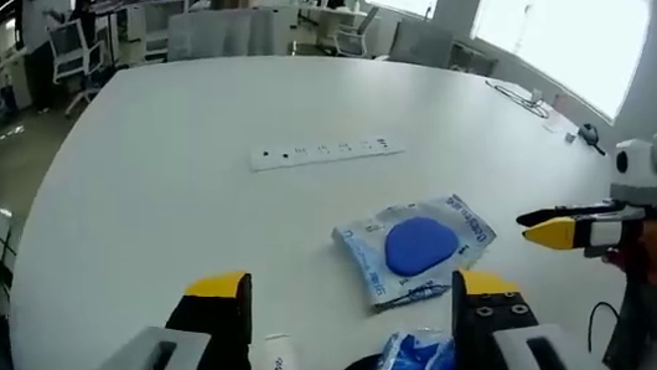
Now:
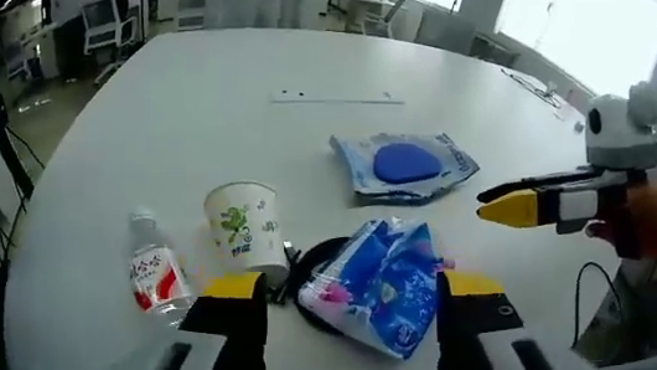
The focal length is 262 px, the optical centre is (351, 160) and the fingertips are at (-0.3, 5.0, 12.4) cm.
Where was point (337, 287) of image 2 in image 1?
out of view
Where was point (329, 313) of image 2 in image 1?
out of view
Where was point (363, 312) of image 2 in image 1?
out of view
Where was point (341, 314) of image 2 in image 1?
out of view
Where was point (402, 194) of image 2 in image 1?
[422, 290]
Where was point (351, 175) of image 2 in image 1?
[364, 279]
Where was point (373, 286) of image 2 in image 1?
out of view
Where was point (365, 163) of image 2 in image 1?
[376, 255]
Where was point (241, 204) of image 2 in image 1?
out of view
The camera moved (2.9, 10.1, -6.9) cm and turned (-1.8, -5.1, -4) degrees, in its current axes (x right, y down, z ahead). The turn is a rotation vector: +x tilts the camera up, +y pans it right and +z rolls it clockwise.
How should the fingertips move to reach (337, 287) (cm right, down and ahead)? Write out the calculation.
In image 1: out of view, so can't triangulate
Estimated depth ≈ 20.3 cm
Right of the camera ≈ -1.2 cm
Down from the camera ≈ 10.7 cm
Offset = (right, down, depth) - fingertips = (-1.2, 10.7, 20.3) - (-0.3, 5.0, 12.4) = (-0.9, 5.7, 7.9) cm
Is that point where the fingertips would close? no
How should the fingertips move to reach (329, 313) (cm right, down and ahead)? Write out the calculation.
In image 1: out of view, so can't triangulate
Estimated depth ≈ 17.4 cm
Right of the camera ≈ -1.7 cm
Down from the camera ≈ 11.6 cm
Offset = (right, down, depth) - fingertips = (-1.7, 11.6, 17.4) - (-0.3, 5.0, 12.4) = (-1.4, 6.6, 5.0) cm
Is that point where the fingertips would close? no
